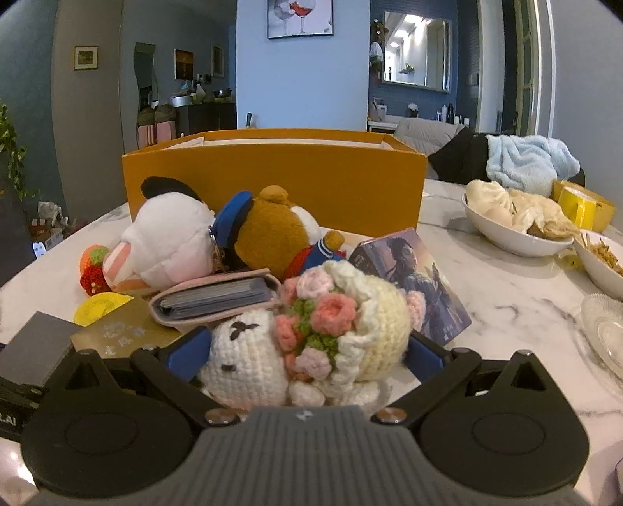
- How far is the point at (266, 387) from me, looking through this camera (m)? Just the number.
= 0.120
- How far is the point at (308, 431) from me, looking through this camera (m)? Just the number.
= 0.052
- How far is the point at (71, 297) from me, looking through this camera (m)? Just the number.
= 0.202
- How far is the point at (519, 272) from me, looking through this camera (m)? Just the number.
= 0.277
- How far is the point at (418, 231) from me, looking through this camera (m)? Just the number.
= 0.354
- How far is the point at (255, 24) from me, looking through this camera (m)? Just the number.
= 1.344
